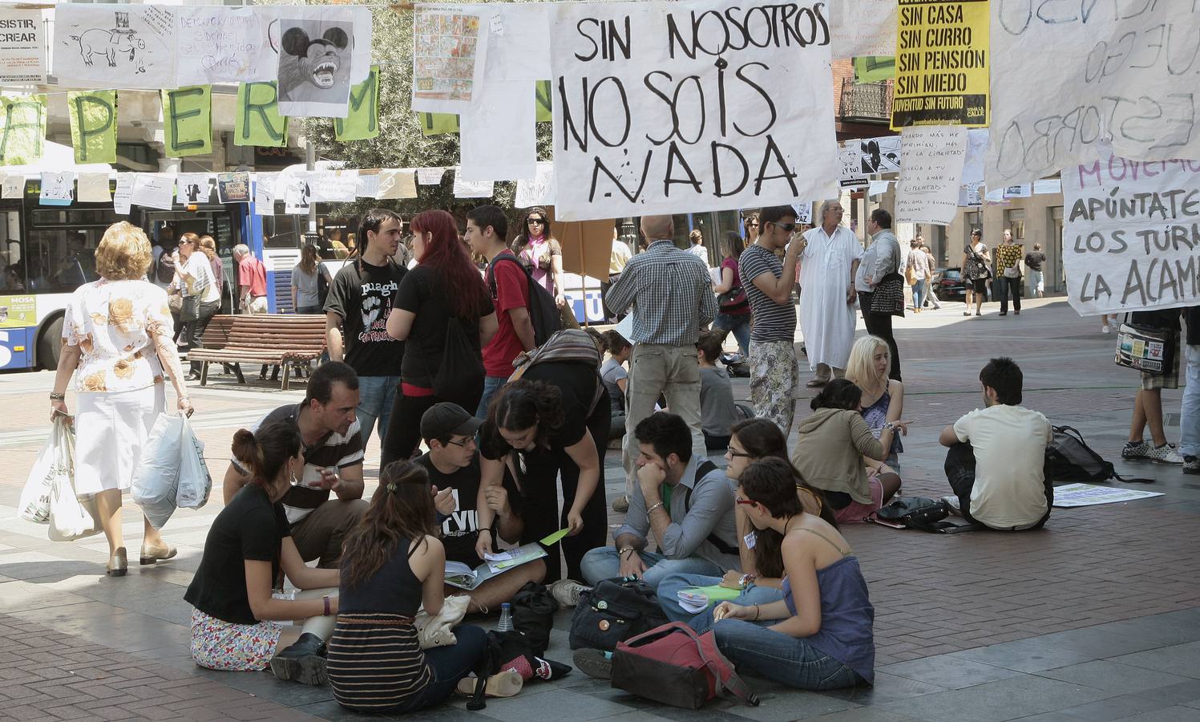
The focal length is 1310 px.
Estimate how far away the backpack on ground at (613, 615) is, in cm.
524.6
